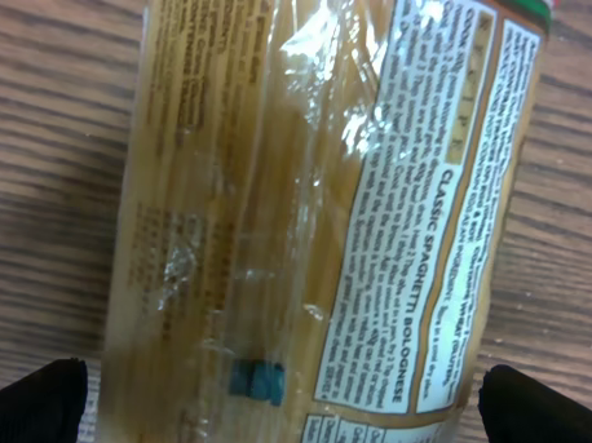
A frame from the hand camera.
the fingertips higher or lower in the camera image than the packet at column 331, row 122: lower
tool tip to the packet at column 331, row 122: 6.0 cm
